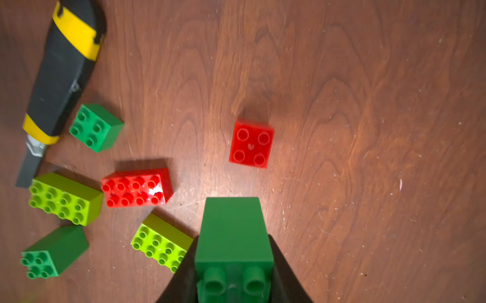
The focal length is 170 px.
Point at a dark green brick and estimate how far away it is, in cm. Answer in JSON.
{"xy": [233, 235], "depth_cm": 7.4}
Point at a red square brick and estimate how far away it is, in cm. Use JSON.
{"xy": [251, 143], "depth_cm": 13.9}
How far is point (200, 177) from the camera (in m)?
0.186
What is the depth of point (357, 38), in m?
0.152
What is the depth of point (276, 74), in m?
0.161
